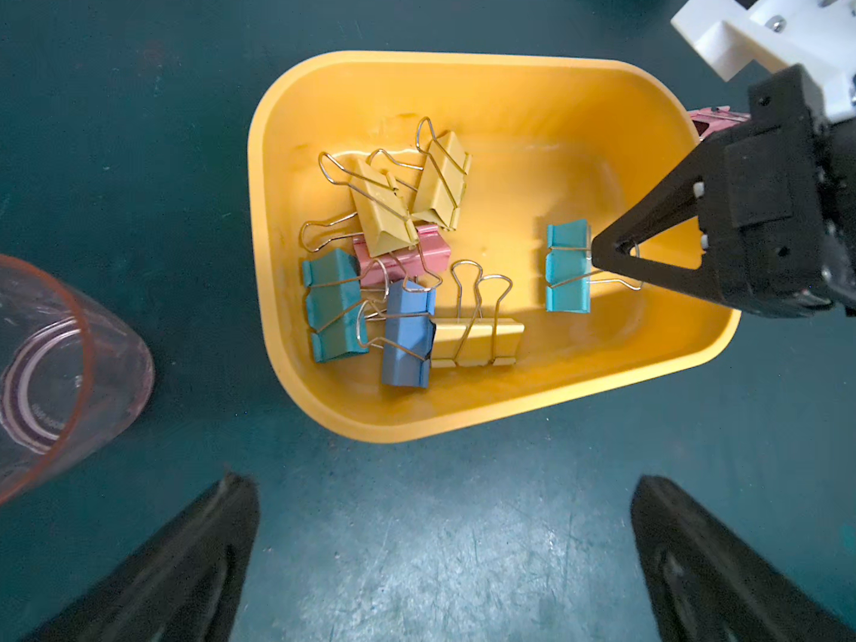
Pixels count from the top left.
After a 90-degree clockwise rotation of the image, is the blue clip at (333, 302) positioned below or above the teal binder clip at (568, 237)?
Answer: above
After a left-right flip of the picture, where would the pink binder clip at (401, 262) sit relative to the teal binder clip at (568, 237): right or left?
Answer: right
